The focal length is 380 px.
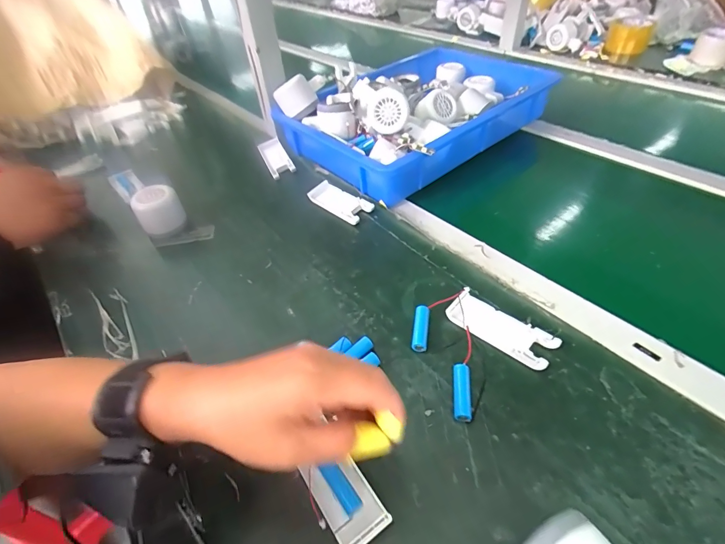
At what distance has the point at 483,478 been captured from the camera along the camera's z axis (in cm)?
29.3

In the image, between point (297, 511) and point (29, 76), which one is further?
point (29, 76)

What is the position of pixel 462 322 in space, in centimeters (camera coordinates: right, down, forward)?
(10.3, 5.3, 38.7)

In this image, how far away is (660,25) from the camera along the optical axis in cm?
93.2

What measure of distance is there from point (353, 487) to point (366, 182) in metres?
0.384

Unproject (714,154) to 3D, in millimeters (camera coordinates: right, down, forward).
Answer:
(792, -264, 843)

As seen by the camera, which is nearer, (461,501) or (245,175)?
(461,501)

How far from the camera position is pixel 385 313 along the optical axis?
1.341ft

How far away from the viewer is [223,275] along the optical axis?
46.6 centimetres

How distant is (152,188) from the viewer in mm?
516

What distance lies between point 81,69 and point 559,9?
113.5cm

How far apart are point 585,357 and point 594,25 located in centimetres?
99.7

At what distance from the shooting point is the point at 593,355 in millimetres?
356

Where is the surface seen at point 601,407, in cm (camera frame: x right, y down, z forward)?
(20.7, 11.7, 32.3)

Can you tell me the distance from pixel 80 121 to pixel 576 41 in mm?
1131

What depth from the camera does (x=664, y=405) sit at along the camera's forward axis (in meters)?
0.321

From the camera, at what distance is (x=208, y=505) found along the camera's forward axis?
34.5cm

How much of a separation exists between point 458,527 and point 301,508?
0.389ft

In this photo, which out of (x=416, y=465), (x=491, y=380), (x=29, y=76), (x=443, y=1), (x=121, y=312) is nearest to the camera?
(x=416, y=465)

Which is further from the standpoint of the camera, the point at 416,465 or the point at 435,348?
the point at 435,348

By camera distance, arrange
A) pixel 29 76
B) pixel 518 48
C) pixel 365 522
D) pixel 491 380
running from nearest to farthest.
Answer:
pixel 365 522 < pixel 491 380 < pixel 29 76 < pixel 518 48

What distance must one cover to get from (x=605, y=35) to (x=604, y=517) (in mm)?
1091

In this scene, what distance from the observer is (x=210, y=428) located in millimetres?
218
